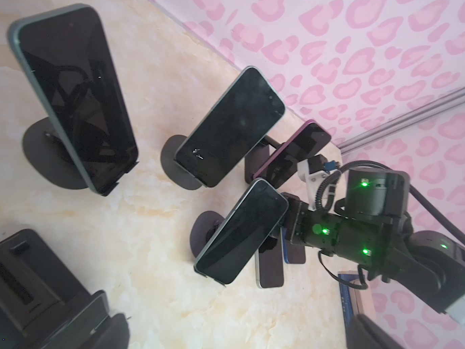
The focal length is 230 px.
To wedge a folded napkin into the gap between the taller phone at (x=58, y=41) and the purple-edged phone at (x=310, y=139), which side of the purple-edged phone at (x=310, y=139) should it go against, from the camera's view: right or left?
left
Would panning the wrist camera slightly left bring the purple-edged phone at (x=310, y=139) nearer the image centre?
no
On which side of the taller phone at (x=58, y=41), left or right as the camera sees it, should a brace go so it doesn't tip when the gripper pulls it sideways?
right
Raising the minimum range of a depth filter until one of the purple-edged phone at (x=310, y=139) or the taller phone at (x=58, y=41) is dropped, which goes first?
the taller phone
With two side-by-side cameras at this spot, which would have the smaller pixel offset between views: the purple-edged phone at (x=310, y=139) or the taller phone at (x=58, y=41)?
the purple-edged phone
